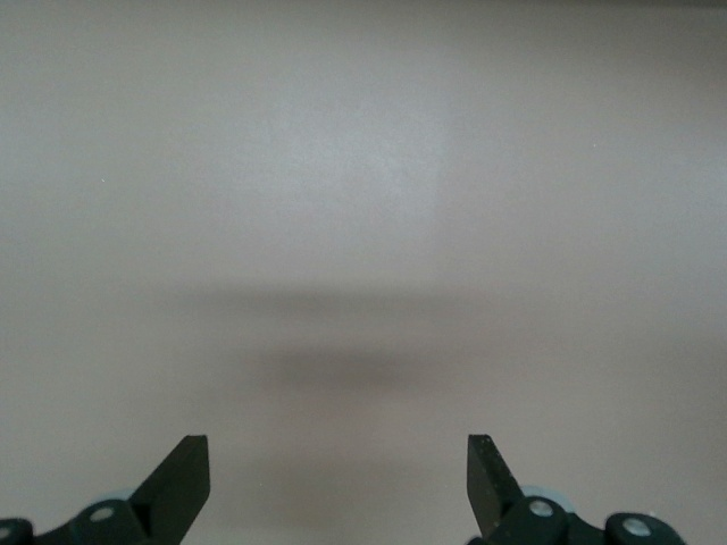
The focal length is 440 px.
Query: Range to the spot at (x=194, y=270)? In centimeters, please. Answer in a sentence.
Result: The camera is 47.6 centimetres from the spot at (x=194, y=270).
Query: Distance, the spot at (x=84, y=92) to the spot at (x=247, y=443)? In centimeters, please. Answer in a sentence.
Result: They're about 41.3 centimetres apart.
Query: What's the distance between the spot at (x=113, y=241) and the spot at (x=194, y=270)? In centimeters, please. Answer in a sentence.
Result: It comes to 9.1 centimetres.
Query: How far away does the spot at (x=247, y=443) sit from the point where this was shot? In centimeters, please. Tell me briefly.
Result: 50.7 centimetres, roughly.
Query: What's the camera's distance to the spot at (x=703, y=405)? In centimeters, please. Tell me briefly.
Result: About 51.9 centimetres from the camera.
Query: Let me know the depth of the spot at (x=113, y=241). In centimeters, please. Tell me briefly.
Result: Roughly 46.7 centimetres.
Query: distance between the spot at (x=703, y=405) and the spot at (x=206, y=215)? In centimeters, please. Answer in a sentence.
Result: My estimate is 61.5 centimetres.
